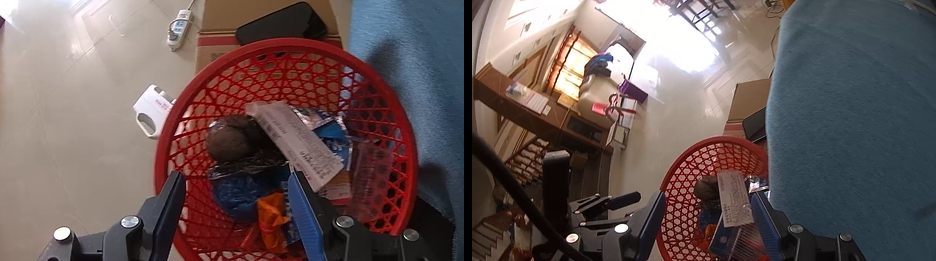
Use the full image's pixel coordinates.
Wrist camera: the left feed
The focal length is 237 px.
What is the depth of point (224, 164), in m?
0.242
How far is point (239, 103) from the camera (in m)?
0.247
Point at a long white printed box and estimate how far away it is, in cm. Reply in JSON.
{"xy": [293, 142], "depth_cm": 21.9}
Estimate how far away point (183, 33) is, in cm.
80.1
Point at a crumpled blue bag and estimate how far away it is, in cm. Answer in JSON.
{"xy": [236, 192], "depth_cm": 23.2}
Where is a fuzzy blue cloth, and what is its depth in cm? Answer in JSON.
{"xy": [428, 25], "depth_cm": 15.1}
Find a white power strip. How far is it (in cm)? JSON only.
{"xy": [180, 28], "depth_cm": 79.6}
